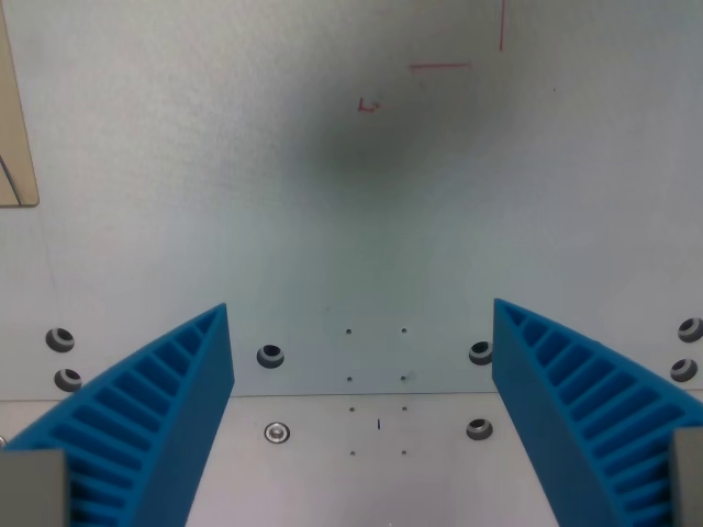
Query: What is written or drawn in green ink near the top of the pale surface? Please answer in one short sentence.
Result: The marks near the top of the surface are red rather than green, and they include short straight lines.
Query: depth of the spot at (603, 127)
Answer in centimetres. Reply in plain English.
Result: The spot at (603, 127) sits about 37.6 centimeters away.
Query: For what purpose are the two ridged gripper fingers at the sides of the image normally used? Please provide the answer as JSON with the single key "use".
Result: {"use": "grasping and holding objects"}
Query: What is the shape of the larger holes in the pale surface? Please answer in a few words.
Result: Round
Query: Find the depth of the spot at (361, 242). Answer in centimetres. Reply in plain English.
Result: Its depth is about 40.7 centimeters.
